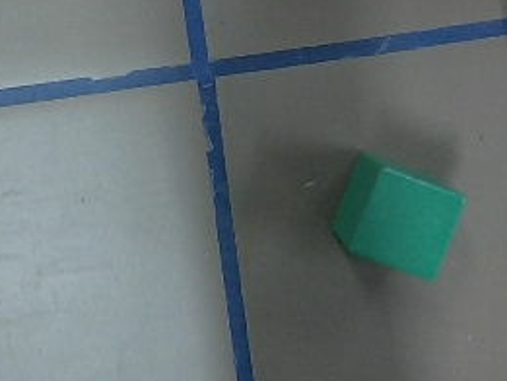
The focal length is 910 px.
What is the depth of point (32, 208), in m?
0.510
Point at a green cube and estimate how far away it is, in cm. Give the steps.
Location: (395, 218)
Opposite edges: (344, 197), (452, 241)
Span in the image = √((452 - 344)² + (241 - 197)²) = 117 px
Actual span ≈ 6.0 cm
Depth = focal length · actual span / span in the image = 910 · 6.0 / 117 = 46.7 cm
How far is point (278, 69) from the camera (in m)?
0.505
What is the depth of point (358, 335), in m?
0.531
